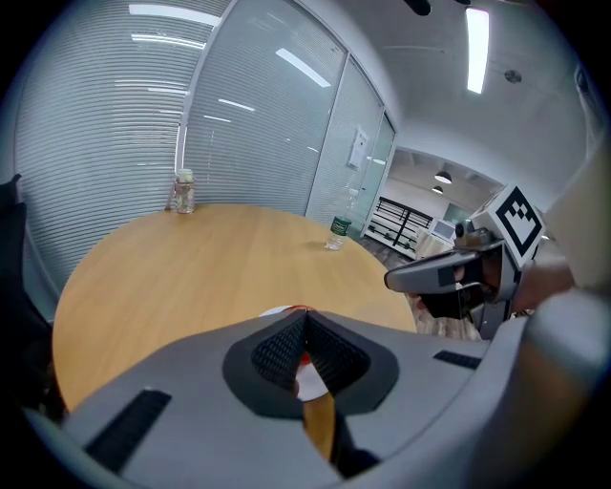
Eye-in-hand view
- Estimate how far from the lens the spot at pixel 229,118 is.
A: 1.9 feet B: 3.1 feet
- A
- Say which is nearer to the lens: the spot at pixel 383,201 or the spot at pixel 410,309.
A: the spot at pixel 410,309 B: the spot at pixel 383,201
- A
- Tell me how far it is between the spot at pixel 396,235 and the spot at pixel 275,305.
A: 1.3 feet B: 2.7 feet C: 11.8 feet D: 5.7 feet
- C
